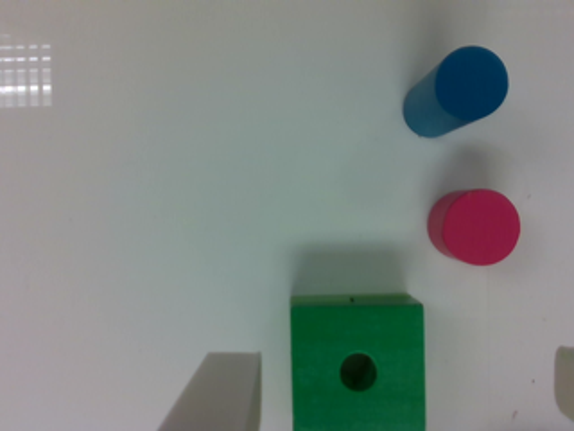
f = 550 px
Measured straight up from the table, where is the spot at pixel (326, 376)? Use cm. roughly 2.8 centimetres
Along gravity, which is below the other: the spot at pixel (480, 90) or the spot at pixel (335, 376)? the spot at pixel (335, 376)
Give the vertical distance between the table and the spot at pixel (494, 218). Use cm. roughly 2.5 centimetres
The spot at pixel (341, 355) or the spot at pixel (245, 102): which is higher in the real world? the spot at pixel (341, 355)
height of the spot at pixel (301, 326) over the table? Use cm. roughly 2.8 centimetres
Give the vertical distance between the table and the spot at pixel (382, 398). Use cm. roughly 2.9 centimetres
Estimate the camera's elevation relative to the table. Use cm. roughly 27.5 centimetres
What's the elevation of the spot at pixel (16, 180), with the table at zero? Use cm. roughly 0.0 centimetres
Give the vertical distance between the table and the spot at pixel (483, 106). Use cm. roughly 5.7 centimetres
